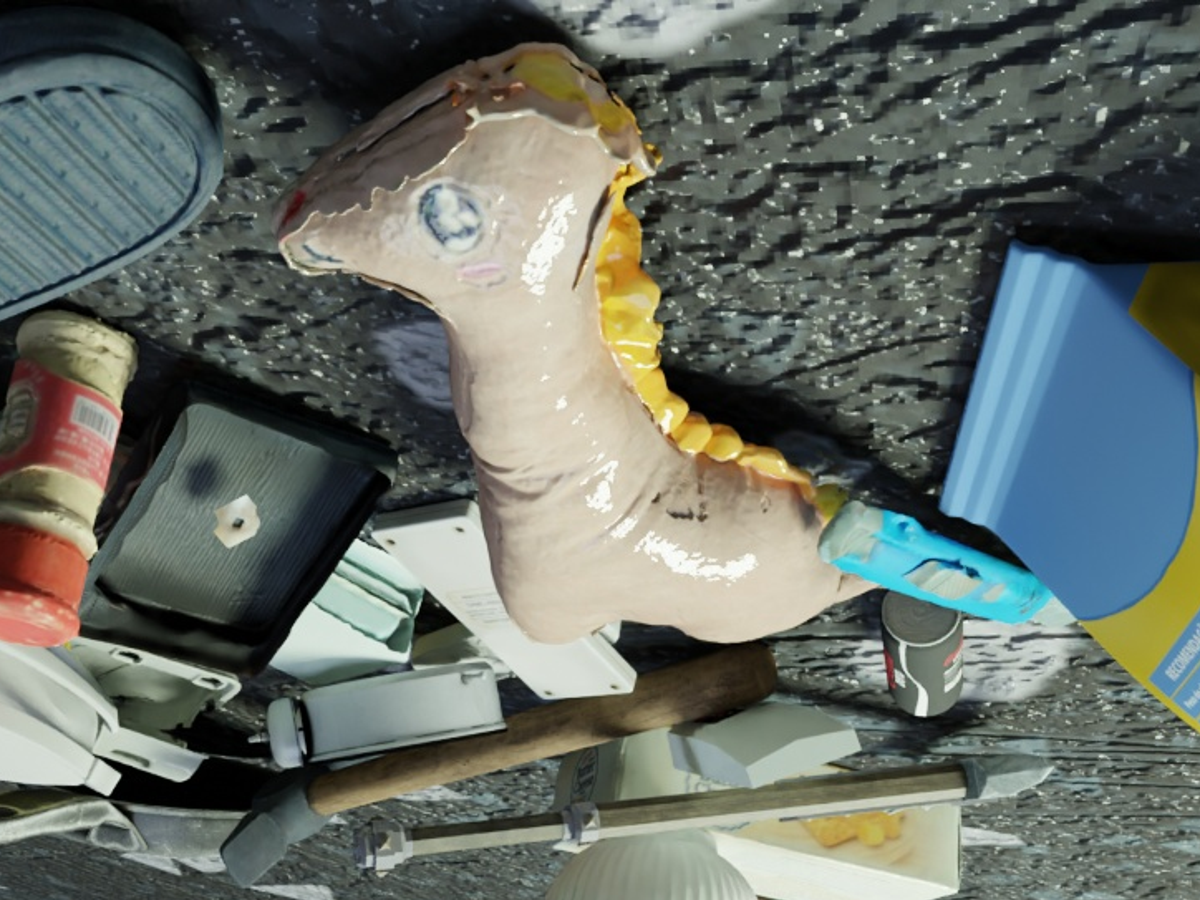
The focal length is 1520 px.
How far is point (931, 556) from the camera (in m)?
0.53
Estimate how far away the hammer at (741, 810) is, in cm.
69.8
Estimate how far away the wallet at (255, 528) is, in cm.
56.3
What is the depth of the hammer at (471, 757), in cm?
76.4
